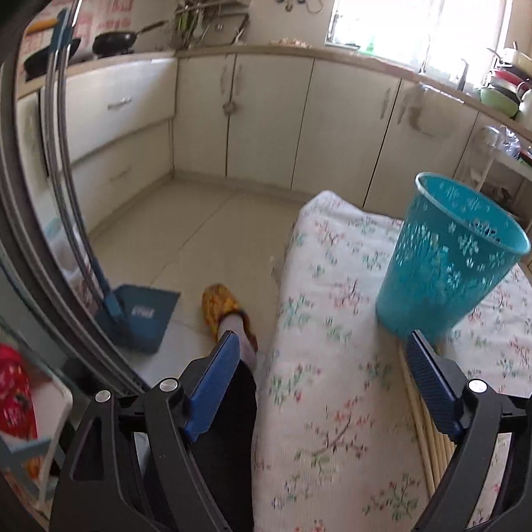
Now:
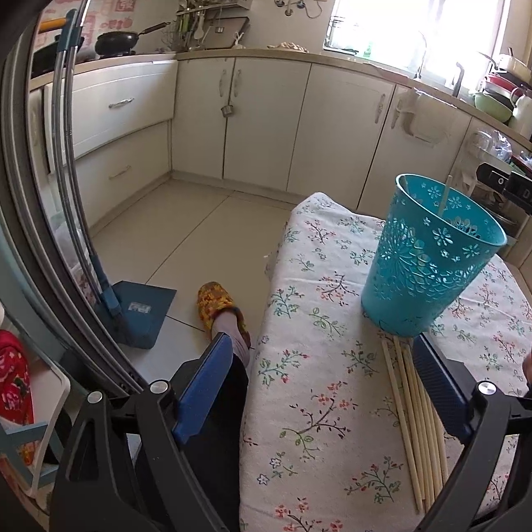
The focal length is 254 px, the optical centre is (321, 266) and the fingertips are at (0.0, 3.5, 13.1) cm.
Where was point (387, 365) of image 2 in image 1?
[404, 377]
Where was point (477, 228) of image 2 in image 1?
[497, 230]
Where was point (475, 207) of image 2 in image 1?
[495, 208]
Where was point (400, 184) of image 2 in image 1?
[420, 187]
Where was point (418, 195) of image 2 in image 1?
[437, 197]
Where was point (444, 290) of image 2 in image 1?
[466, 299]
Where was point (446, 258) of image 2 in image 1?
[471, 266]
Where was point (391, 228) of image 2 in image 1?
[410, 233]
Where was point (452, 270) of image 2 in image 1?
[476, 279]
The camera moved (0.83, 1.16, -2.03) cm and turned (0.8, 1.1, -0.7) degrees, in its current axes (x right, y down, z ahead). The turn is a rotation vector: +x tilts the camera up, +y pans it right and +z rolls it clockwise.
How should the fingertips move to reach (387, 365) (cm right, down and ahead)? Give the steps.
Same point in image 1: (404, 377)
Lens distortion: too large to triangulate
Estimated depth ≈ 25.3 cm
Right of the camera ≈ 7.1 cm
Down from the camera ≈ 10.7 cm
From the fingertips = (right, down, depth) - fingertips = (7.1, 10.7, 25.3) - (0.0, 3.5, 13.1) = (7.1, 7.2, 12.2) cm
Between the fingers? no
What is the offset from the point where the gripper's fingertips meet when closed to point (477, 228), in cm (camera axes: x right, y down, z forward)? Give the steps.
Same point in image 1: (497, 230)
Lens distortion: too large to triangulate
Estimated depth ≈ 25.9 cm
Right of the camera ≈ 18.6 cm
Down from the camera ≈ -4.6 cm
From the fingertips = (right, down, depth) - fingertips = (18.6, -4.6, 25.9) - (0.0, 3.5, 13.1) = (18.6, -8.1, 12.8) cm
Between the fingers? no
